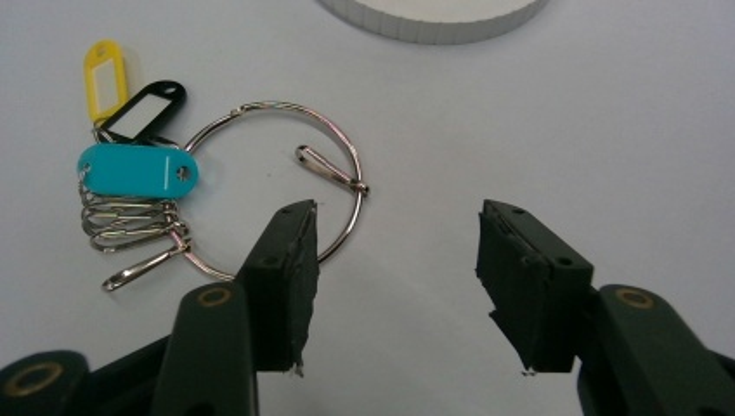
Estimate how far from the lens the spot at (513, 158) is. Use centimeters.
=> 18.7 centimeters.
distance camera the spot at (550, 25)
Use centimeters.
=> 21.1 centimeters.
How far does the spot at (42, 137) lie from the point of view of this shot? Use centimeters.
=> 17.9 centimeters.
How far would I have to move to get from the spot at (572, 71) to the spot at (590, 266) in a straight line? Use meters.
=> 0.174 meters.
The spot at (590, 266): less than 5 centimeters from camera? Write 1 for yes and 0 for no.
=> 0
